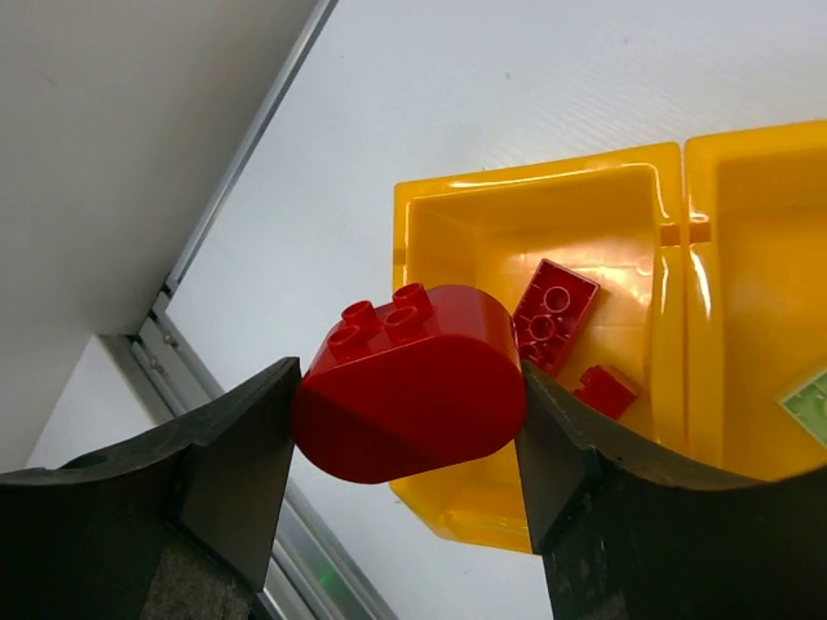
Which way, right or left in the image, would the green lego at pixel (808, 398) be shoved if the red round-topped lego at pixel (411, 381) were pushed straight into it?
right
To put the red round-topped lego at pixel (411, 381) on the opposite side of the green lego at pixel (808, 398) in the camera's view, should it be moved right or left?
right
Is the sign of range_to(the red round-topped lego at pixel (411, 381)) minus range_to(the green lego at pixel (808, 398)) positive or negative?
negative
